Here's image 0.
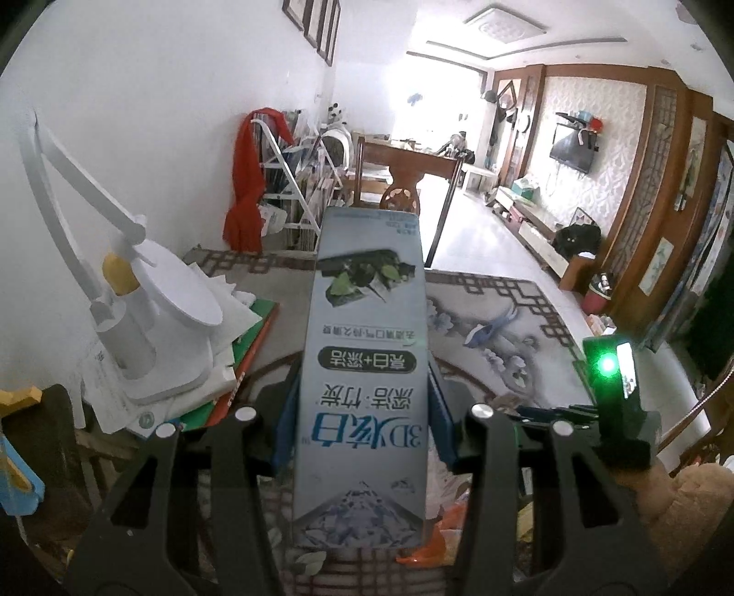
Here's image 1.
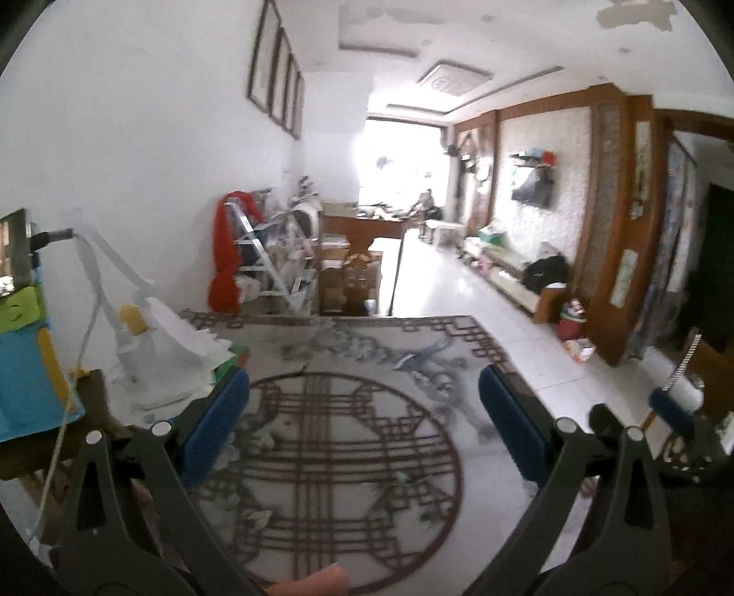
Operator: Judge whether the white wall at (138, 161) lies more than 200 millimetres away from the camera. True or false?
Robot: True
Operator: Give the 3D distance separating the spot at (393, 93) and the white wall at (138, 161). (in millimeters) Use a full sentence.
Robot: The distance separating the spot at (393, 93) and the white wall at (138, 161) is roughly 4040 millimetres.
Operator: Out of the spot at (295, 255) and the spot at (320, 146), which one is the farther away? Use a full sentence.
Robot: Of the pair the spot at (295, 255) and the spot at (320, 146), the one farther out is the spot at (320, 146).
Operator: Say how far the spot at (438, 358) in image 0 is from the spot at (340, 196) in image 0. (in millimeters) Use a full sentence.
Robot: The Euclidean distance from the spot at (438, 358) in image 0 to the spot at (340, 196) in image 0 measures 1381 millimetres.
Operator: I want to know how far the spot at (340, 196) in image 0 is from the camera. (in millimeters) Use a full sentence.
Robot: Along the camera's viewing axis, the spot at (340, 196) in image 0 is 1615 millimetres out.
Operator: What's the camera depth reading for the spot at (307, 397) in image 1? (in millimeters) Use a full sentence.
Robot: The distance between the lens and the spot at (307, 397) in image 1 is 481 millimetres.
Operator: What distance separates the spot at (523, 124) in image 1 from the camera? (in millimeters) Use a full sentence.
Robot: The camera's distance to the spot at (523, 124) in image 1 comes out to 2779 millimetres.
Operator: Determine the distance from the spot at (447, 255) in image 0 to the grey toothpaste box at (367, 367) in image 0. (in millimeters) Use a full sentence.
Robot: The grey toothpaste box at (367, 367) in image 0 lies at a distance from the spot at (447, 255) in image 0 of about 2362 millimetres.
